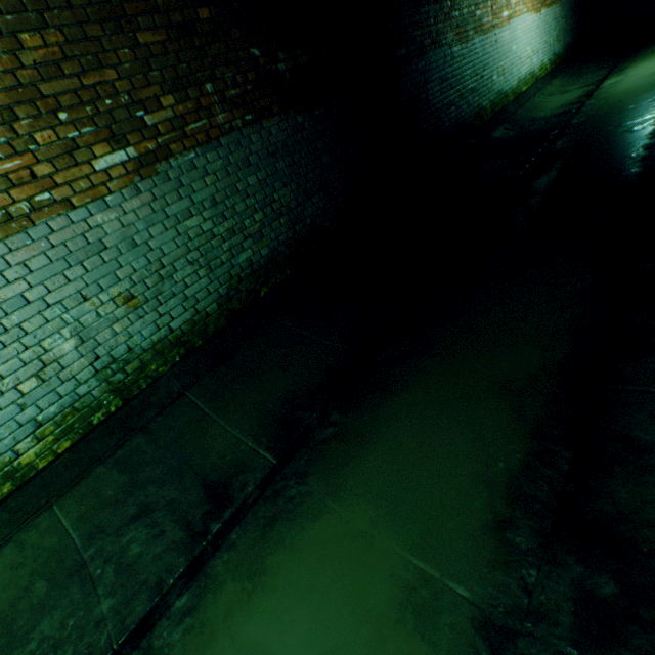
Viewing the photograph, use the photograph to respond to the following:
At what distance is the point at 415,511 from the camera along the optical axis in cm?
181

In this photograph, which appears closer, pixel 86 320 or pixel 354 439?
pixel 354 439

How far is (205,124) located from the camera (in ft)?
11.0

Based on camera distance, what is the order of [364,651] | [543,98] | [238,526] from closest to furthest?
[364,651]
[238,526]
[543,98]

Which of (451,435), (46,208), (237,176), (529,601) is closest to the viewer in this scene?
(529,601)

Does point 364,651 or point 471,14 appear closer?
point 364,651

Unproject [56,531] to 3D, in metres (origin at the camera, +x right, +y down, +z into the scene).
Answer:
(-2.03, 1.53, 2.46)

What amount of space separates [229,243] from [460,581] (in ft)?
11.3

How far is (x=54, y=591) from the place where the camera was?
220cm

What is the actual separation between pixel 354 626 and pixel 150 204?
11.4 ft

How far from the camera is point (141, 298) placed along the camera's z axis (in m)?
3.09

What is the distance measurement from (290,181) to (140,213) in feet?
6.02

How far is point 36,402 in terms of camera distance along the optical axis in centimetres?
263

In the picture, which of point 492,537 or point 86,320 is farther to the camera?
point 86,320

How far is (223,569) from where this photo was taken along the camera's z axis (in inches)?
79.8

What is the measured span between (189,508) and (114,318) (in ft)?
5.78

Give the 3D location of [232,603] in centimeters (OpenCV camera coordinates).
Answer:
(-53, 154, 183)

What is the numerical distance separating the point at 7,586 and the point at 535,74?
14383 millimetres

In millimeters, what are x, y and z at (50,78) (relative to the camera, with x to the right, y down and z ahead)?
(-2120, -1908, 2508)

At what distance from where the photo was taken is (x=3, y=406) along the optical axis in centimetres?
250

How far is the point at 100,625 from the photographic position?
192cm

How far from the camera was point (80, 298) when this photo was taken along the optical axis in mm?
2777

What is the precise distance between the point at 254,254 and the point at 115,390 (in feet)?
6.52
